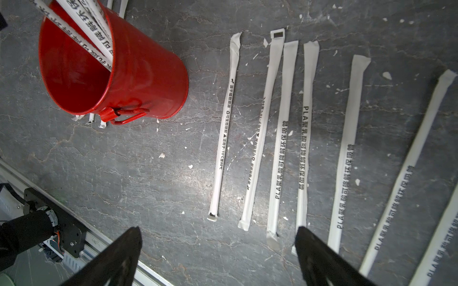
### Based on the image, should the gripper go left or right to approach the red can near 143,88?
left

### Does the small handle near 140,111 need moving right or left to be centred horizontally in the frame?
right

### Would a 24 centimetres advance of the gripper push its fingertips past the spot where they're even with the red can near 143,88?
yep

